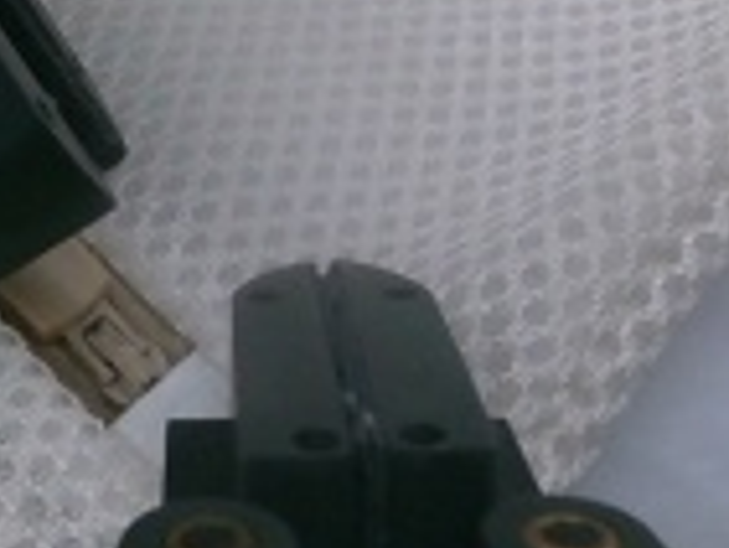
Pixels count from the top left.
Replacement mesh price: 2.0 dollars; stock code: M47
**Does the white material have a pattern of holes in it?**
Yes, it does.

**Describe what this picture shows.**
A dark gripper with two jaws points into the view over a piece of white mesh. At the left, a tan part sticks out from under a dark block, next to a smooth white strip. A plain pale bluish surface shows at the lower right.

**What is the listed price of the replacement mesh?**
2.0 dollars

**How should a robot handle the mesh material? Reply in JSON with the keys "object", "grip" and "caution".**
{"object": "mesh material", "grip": "pinch a fold gently near an edge", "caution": "pull slowly so it does not snag or tear"}

**How much is the distance from the surface at (726, 64) to the surface at (416, 43)?**
3.2 centimeters

